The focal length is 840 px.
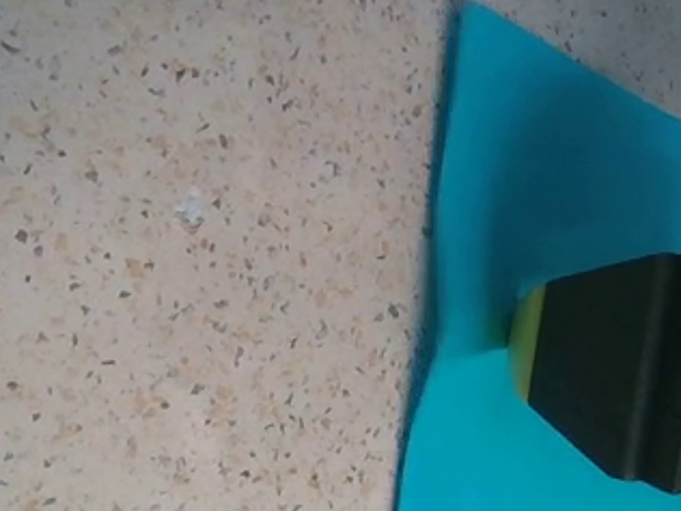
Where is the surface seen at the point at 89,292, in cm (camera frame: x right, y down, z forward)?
(-5.4, 0.8, 17.8)

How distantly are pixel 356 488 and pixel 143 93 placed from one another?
12.1 centimetres

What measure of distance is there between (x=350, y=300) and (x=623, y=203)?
14.7 centimetres

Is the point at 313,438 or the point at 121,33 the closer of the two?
the point at 121,33

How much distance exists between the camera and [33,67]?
0.168 m

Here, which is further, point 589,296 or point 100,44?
point 589,296

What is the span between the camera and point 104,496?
0.182 m

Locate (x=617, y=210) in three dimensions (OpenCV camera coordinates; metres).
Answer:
(0.105, -0.017, 0.323)

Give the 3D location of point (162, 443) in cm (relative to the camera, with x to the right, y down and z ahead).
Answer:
(-4.1, 4.3, 19.1)

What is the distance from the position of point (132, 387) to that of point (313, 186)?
2.76 inches

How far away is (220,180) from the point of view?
0.200m

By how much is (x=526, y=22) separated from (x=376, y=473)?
0.507 ft

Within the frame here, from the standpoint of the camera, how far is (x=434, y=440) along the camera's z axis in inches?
10.05

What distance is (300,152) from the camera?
0.216 metres

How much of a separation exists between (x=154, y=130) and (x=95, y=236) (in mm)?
27

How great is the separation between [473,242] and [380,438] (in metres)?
0.068

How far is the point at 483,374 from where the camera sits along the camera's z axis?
10.63 inches

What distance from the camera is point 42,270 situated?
0.559 feet

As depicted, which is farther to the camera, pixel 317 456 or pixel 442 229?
pixel 442 229

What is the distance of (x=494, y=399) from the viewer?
27.5 cm

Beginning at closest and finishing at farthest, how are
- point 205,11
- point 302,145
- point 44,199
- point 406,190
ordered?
1. point 44,199
2. point 205,11
3. point 302,145
4. point 406,190

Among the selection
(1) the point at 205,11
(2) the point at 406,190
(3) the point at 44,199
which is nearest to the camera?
(3) the point at 44,199

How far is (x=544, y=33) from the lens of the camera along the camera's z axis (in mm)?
287
